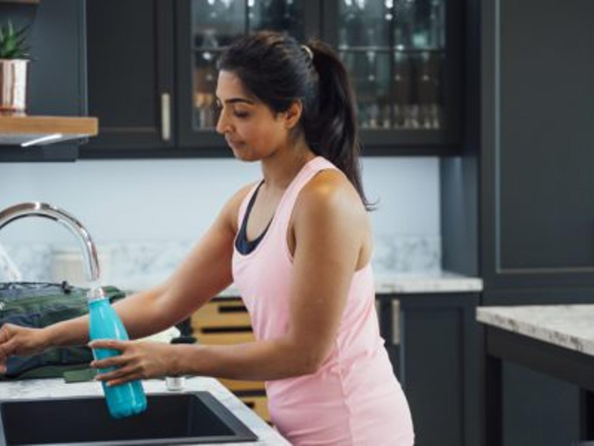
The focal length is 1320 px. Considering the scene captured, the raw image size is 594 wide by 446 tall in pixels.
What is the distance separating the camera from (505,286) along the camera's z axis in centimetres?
493

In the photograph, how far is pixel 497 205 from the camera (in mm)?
4940

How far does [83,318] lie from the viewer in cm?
236

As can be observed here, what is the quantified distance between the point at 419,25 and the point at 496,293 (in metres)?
1.08

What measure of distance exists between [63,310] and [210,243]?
0.37 m

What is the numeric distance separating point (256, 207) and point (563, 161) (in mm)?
2926

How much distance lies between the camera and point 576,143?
16.4 feet

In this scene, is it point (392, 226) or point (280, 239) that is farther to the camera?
point (392, 226)

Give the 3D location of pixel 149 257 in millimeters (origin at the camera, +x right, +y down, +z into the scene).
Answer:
(-577, 133, 5165)

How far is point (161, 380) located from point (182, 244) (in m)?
2.70

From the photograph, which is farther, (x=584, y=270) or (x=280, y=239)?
(x=584, y=270)

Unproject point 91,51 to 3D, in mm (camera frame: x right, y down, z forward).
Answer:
(-742, -620, 4782)

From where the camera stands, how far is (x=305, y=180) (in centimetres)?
211

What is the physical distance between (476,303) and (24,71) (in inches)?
117

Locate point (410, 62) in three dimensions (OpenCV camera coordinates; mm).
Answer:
(437, -617, 5105)

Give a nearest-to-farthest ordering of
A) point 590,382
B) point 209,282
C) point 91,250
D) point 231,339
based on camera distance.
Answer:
point 91,250 → point 209,282 → point 590,382 → point 231,339

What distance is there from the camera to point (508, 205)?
4956 mm

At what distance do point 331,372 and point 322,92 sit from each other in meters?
0.47

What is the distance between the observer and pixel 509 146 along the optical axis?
4948 mm

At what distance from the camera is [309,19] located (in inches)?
195

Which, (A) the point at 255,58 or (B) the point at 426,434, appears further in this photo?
(B) the point at 426,434

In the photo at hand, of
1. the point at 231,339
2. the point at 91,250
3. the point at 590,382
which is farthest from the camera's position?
the point at 231,339

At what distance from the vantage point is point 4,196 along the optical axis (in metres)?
5.08
